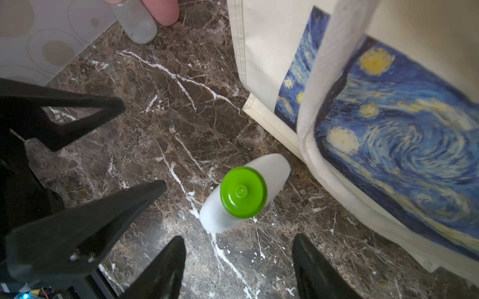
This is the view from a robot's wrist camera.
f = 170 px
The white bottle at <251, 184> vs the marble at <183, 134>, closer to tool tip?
the white bottle
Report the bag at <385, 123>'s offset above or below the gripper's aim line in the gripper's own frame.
up 4.6 cm
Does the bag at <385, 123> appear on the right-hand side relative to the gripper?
yes
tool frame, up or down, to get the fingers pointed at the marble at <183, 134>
down
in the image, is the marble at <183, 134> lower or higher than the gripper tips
higher
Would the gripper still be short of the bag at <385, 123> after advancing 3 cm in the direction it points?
yes
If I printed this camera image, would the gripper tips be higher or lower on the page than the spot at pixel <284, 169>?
lower
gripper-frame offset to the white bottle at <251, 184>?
right 0.6 cm, up 3.2 cm and forward 0.9 cm
